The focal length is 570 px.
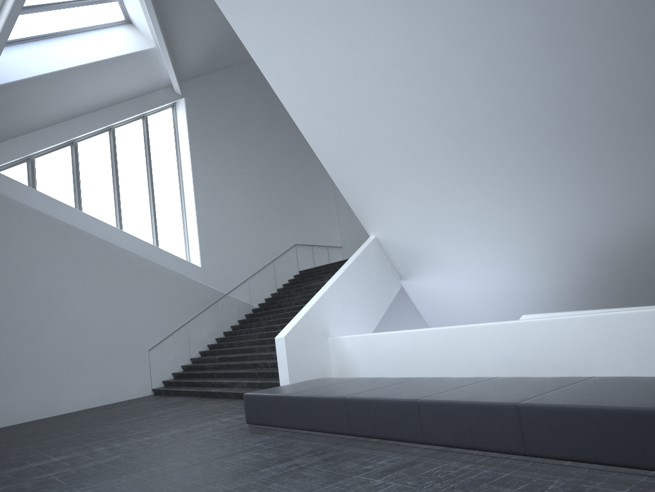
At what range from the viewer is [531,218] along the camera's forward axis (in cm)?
1179

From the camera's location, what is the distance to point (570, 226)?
1132 centimetres

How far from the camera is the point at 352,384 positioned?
7797 mm

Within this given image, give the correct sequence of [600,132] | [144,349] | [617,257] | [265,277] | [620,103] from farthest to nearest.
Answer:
[265,277] → [144,349] → [617,257] → [600,132] → [620,103]

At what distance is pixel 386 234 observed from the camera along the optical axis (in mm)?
16035

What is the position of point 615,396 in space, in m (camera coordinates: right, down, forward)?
(2.35, 1.23, 4.62)

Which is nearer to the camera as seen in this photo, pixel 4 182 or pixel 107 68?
pixel 4 182

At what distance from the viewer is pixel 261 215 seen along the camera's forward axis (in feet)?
71.0

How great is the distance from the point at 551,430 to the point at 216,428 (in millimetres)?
5882

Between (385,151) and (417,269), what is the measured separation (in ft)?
17.3

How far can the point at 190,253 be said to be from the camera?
62.3 feet

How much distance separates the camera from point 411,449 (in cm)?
584

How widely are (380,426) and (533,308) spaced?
10.1m

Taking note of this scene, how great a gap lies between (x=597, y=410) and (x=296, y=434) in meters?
4.10

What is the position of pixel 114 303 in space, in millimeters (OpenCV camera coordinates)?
(-5930, 1614, 15817)

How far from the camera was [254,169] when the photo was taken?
858 inches

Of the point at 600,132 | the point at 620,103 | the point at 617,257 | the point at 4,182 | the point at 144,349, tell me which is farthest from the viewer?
the point at 144,349

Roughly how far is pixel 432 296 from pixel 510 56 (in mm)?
10309

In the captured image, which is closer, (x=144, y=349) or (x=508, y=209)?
(x=508, y=209)

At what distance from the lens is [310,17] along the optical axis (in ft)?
34.0

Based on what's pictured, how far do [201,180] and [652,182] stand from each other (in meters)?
14.0

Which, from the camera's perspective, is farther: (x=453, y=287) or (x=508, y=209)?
(x=453, y=287)

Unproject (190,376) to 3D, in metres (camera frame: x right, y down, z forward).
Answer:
(-3.89, 3.69, 16.08)
